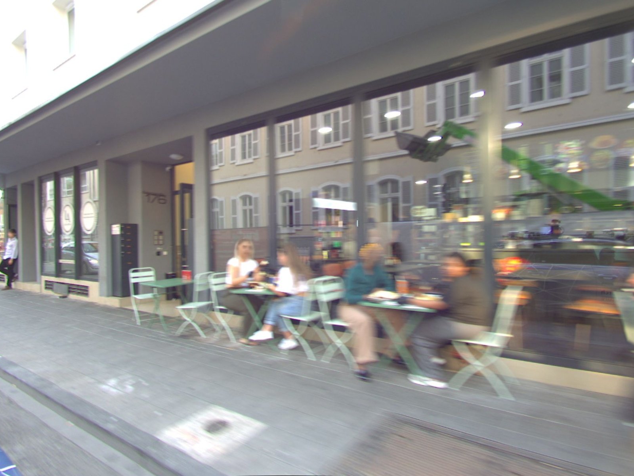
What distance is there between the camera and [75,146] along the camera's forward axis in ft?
28.4

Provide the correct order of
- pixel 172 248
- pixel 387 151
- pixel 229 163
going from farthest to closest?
pixel 387 151, pixel 172 248, pixel 229 163

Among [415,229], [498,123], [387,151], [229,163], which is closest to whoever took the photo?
[498,123]

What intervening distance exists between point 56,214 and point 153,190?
3265 mm

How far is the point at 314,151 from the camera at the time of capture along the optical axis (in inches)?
386

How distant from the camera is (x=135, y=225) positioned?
27.5ft

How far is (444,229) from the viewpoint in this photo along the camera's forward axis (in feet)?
36.1

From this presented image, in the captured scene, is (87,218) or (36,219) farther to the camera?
(36,219)

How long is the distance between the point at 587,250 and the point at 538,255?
2.24ft

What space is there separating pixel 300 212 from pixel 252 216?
41.9 ft

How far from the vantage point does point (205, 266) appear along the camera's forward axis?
6.27m

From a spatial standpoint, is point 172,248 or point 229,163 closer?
point 229,163

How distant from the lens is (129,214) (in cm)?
863

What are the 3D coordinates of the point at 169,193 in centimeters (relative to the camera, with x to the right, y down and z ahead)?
(-344, -100, 895)

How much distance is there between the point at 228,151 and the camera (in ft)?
22.0

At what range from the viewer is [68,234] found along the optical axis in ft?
30.9

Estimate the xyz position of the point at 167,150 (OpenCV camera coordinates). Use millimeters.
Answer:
(-2914, -1659, 7479)

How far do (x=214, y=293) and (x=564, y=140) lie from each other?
13.0 metres

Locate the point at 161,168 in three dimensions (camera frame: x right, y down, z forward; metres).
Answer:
(-3.56, -1.55, 8.82)

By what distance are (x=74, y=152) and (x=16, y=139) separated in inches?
50.4

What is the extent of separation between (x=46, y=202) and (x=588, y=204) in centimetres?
1356

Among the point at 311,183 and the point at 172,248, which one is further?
the point at 311,183

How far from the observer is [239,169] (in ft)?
22.7
